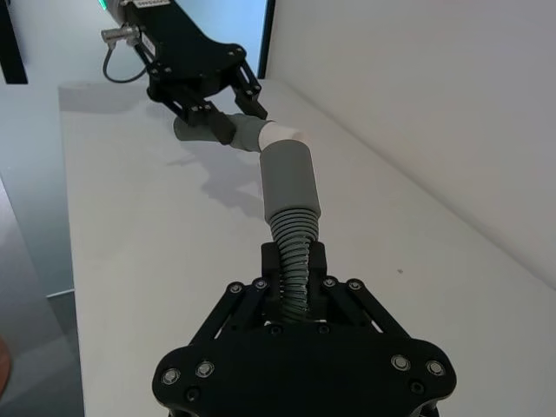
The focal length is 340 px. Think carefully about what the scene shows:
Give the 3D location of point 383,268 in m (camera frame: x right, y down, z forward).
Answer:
(0.107, 0.063, 0.353)

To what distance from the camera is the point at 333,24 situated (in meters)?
0.586

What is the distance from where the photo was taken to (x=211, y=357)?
0.346 ft

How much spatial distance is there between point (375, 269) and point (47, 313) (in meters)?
1.012

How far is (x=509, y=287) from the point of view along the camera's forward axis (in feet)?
1.155

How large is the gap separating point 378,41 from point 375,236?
302mm

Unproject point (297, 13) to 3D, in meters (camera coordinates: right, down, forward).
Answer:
(0.036, -0.392, 0.682)

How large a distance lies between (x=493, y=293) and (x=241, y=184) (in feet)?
0.983

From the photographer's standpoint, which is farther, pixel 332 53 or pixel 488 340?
pixel 332 53

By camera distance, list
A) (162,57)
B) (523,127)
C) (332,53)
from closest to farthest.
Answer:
(162,57)
(523,127)
(332,53)

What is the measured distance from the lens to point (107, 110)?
537mm

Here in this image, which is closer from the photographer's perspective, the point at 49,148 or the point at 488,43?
the point at 488,43

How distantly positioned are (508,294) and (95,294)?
389mm

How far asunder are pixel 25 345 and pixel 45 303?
12.5cm

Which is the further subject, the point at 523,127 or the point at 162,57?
the point at 523,127

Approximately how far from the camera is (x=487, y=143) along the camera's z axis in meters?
0.399

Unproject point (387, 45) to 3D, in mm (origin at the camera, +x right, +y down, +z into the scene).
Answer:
(155, -235, 489)

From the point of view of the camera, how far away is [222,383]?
0.321 ft

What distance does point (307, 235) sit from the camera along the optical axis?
0.165 metres

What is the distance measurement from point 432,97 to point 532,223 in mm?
196

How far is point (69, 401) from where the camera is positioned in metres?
0.788

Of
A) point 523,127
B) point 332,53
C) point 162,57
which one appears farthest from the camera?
point 332,53

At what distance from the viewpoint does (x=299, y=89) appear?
755mm
